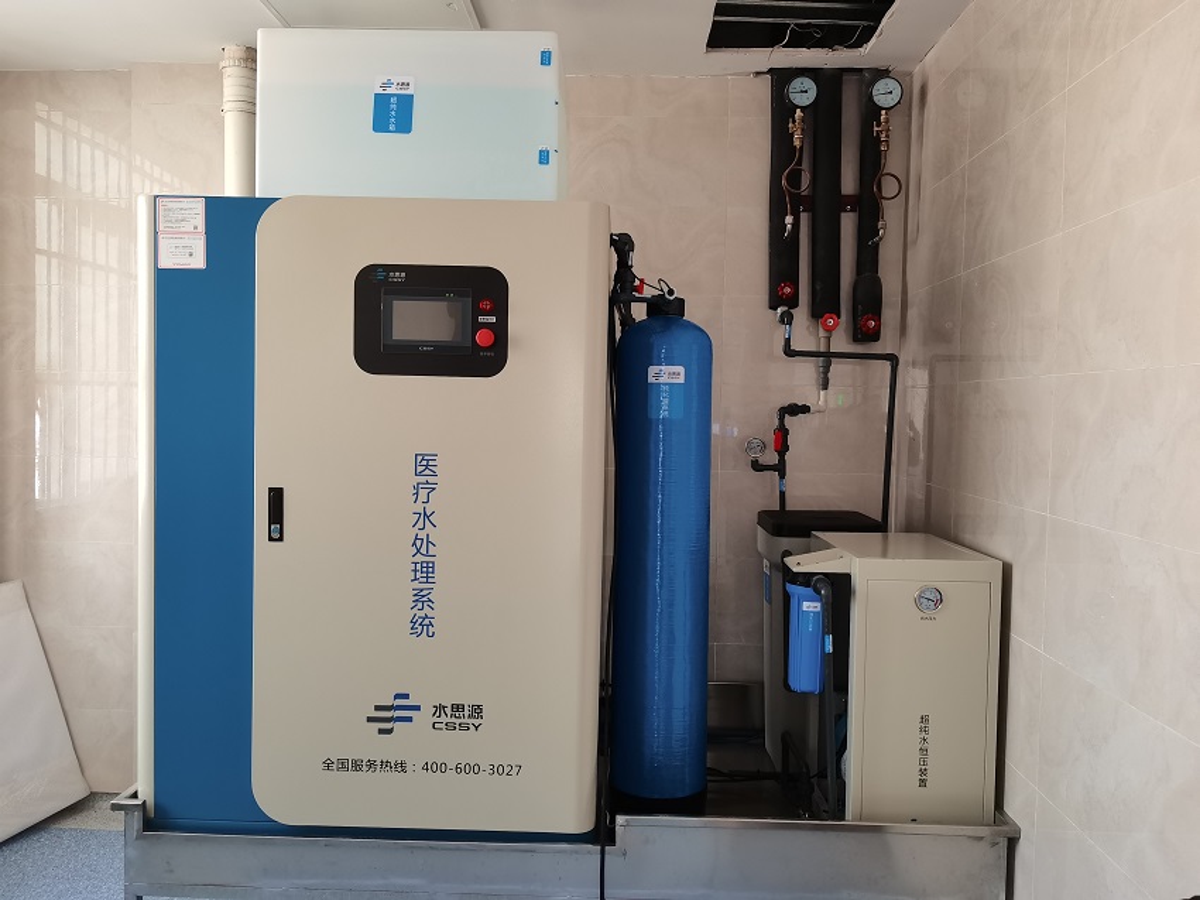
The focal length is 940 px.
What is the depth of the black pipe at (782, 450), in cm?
306.5
